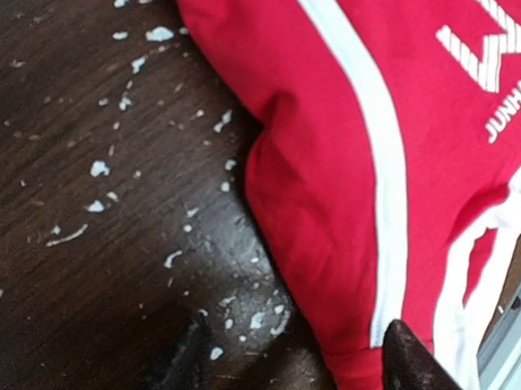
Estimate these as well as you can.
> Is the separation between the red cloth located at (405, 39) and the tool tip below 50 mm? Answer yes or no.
No
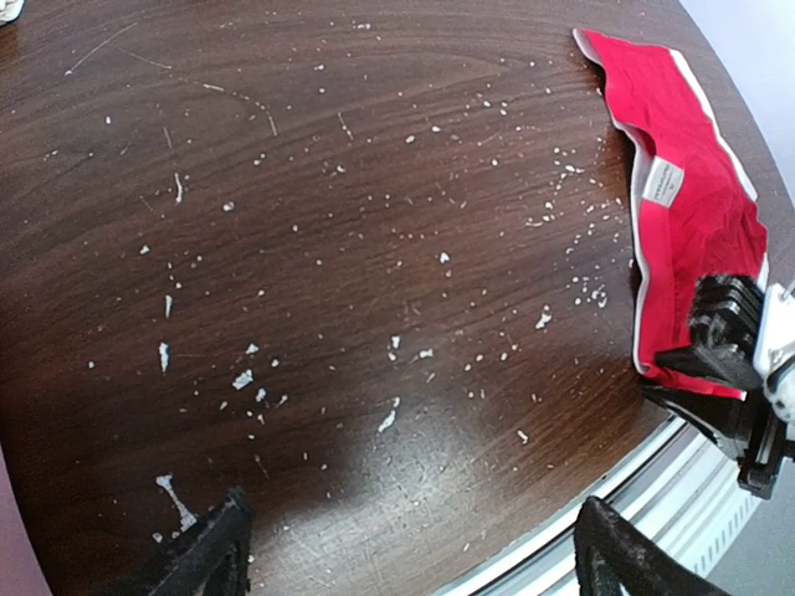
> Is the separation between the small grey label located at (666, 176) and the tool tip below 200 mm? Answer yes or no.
No
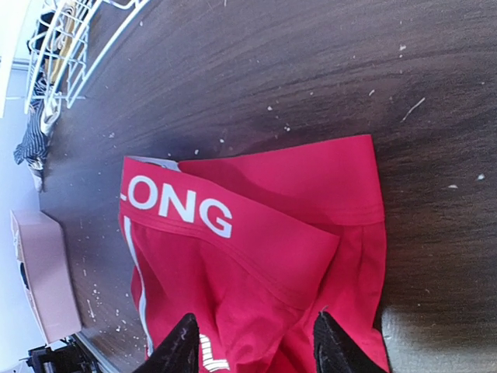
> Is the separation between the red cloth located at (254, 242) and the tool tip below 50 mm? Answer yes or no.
Yes
